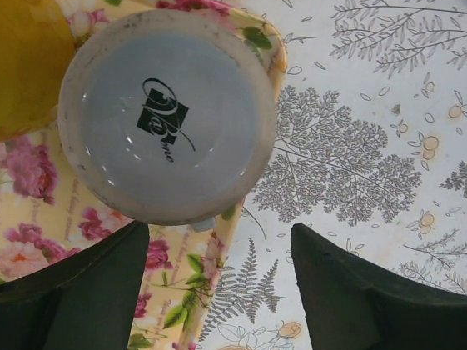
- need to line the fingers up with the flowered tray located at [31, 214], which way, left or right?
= left
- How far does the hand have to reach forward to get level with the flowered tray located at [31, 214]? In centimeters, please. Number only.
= 3.6
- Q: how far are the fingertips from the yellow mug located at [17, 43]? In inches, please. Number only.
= 4.2
